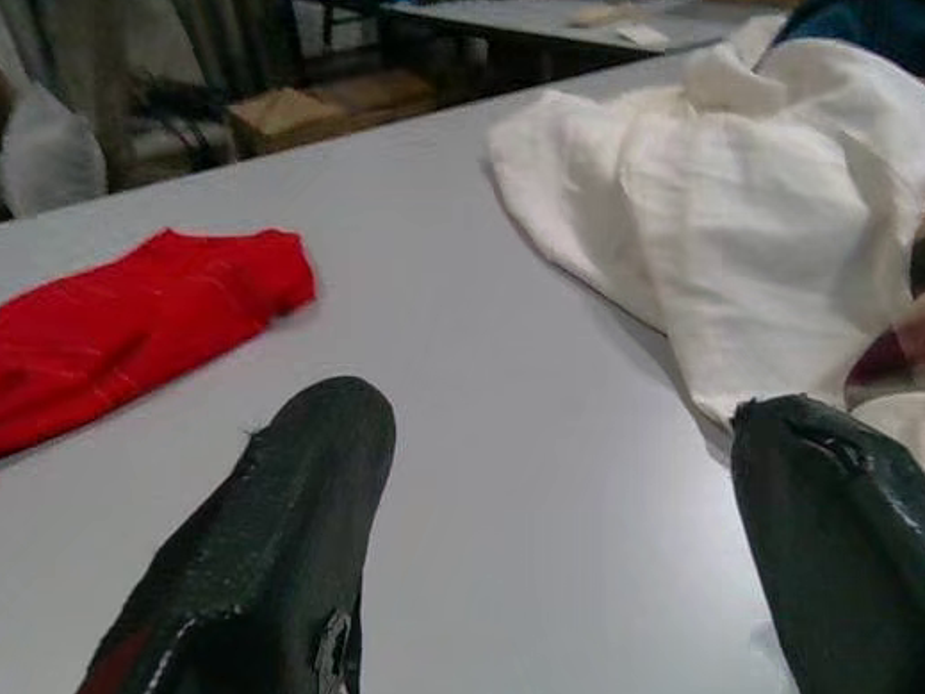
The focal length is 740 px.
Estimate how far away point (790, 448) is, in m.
0.085
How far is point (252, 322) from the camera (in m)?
0.438
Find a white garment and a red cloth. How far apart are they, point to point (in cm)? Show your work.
White garment: pixel (745, 206), depth ≈ 37.8 cm
Red cloth: pixel (79, 345), depth ≈ 40.5 cm
Difference across the image ≈ 36.7 cm
Depth difference = 40.5 − 37.8 = 2.7 cm
Straight-line distance = √(difference across the image² + depth difference²) = √(36.7² + 2.7²) = 36.8 cm
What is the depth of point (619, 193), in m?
0.447
